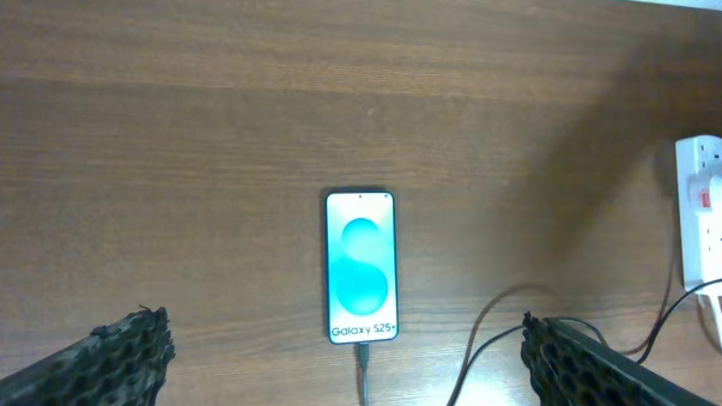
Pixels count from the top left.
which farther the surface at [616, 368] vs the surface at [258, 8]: the surface at [258, 8]
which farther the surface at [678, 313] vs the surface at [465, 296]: the surface at [678, 313]
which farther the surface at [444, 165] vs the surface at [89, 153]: the surface at [444, 165]
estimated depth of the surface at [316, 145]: 42.1 centimeters
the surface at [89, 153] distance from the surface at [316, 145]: 22.2 centimeters
